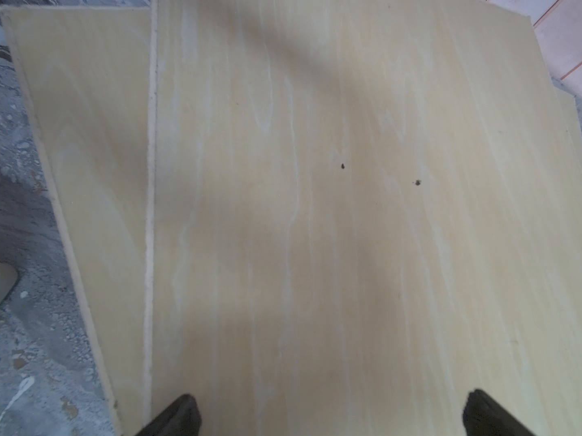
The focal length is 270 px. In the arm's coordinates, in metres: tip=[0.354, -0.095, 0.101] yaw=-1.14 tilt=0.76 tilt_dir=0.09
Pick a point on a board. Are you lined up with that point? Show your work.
Board: at (384, 266)
Going straight down, the gripper lands at: (314, 386)
Offset right in the picture ≈ 0.036 m
Offset up in the picture ≈ 0.052 m
Picture right, in the arm's axes = (cos(yaw), sin(yaw)) = (cos(-1.14), sin(-1.14)) = (0.418, -0.909)
Picture up, in the arm's axes = (-sin(yaw), cos(yaw)) = (0.909, 0.418)
Move = offset right * picture right + offset up * picture up = 0.036 * (0.418, -0.909) + 0.052 * (0.909, 0.418) = (0.062, -0.011) m
Goal = tip + move = (0.354, -0.095) + (0.062, -0.011) = (0.416, -0.106) m
Distance to move = sqrt(0.062^2 + (-0.011)^2) = 0.063 m
Lined up (within 0.02 m)? 0.063 >= 0.02, so no
